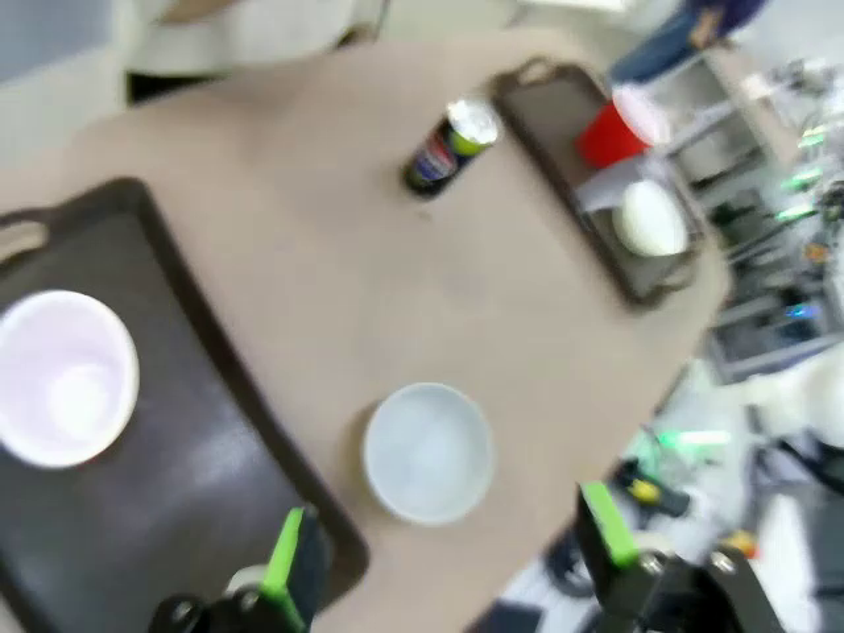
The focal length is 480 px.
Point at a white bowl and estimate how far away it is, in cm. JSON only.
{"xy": [430, 452], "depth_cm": 40.5}
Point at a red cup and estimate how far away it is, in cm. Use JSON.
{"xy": [612, 136], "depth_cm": 58.3}
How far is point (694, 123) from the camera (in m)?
1.82
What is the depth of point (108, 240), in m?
0.33
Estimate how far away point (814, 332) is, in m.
2.02
